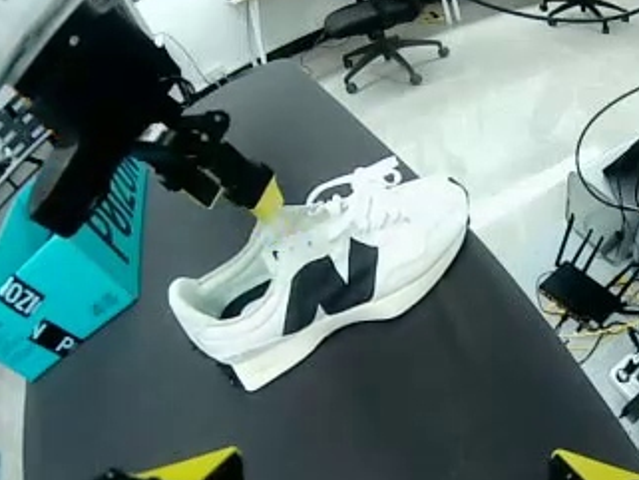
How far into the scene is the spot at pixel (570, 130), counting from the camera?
157.0 centimetres
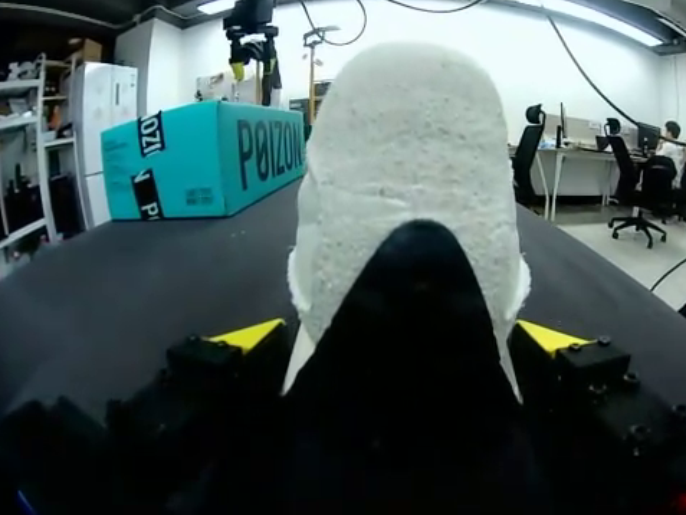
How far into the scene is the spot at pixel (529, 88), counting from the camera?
241.5 centimetres
